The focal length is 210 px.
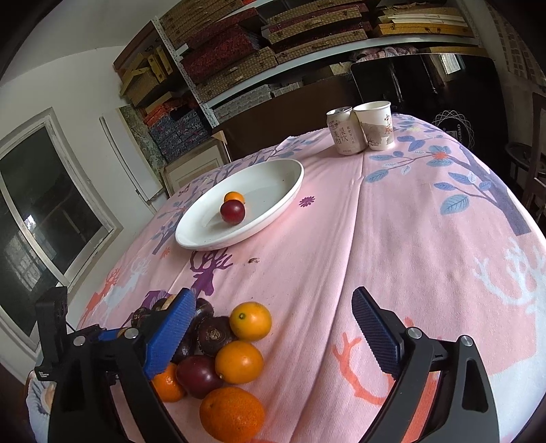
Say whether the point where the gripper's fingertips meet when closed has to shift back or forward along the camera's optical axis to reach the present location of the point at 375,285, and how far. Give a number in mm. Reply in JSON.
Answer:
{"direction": "forward", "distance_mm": 32}

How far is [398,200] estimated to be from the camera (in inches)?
8.62

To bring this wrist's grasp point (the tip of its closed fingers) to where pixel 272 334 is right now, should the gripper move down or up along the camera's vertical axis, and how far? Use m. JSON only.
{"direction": "down", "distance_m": 0.055}

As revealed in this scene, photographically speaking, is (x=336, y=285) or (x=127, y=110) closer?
(x=336, y=285)

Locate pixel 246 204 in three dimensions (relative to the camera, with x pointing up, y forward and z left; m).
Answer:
(0.051, 0.385, 0.051)

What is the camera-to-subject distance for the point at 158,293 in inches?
11.84

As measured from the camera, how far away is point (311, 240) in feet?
0.806

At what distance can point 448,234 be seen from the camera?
149 millimetres

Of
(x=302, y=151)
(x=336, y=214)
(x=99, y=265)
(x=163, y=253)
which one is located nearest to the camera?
(x=336, y=214)

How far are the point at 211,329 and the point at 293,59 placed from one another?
1.253 m

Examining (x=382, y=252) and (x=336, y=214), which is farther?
(x=336, y=214)

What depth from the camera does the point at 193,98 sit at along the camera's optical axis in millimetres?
1300

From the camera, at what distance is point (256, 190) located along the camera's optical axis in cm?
41.6

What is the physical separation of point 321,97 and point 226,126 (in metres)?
0.625

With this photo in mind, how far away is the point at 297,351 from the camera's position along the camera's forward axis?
14.9 cm

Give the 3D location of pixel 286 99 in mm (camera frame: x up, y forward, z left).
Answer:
(751, 1014, -70)

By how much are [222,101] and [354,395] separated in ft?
4.831

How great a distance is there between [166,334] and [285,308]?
0.426 ft

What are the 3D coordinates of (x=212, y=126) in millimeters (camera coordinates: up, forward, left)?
(712, 1243, 413)

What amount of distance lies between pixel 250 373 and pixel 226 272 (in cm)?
15.3

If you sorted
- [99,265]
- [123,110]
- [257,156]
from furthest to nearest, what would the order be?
[123,110] > [99,265] > [257,156]

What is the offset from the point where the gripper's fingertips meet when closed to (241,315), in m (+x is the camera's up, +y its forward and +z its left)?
(-0.030, 0.029, 0.027)

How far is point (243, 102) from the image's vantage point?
112.2cm

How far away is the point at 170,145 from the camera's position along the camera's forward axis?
1.461 meters

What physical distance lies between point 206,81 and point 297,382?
1.439 meters

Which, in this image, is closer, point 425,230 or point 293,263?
point 425,230

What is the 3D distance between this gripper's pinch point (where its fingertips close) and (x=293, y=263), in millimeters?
103
